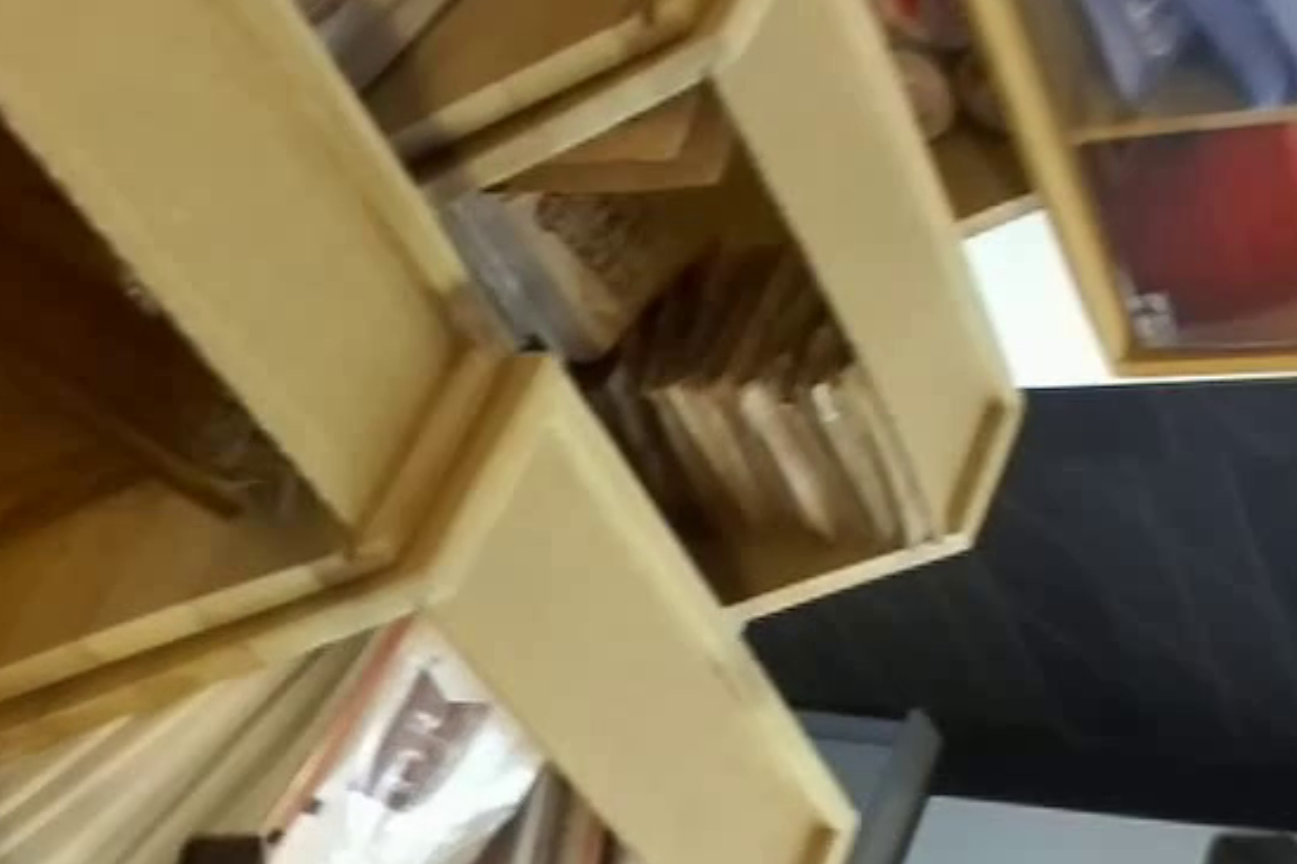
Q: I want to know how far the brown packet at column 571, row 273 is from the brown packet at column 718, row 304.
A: roughly 3.8 cm
